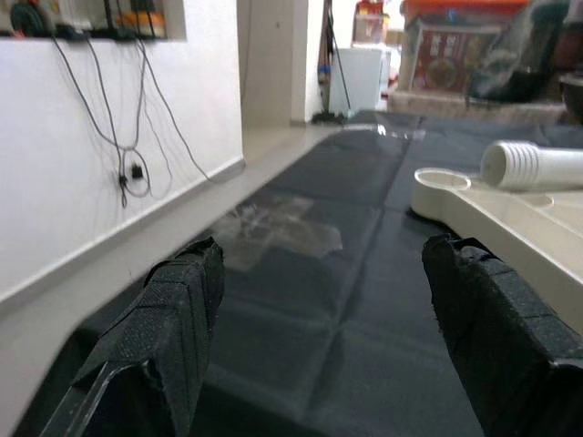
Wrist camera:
<question>What's the as-the-crow-flies distance from the loose leg at (537,165) to point (500,212)?</question>
<answer>5.4 cm</answer>
<question>Pick the farther one: point (500,212) or point (367,283).</question>
<answer>Point (500,212)</answer>
<question>Say which is more distant from the camera: the loose leg at (537,165) or point (479,97).</question>
<answer>Point (479,97)</answer>
<question>Is point (523,313) further away from the camera than point (75,344)? Reply YES or NO.</question>
<answer>NO</answer>
<question>Point (544,36) is how far from the camera?</question>
<answer>100.8 cm</answer>
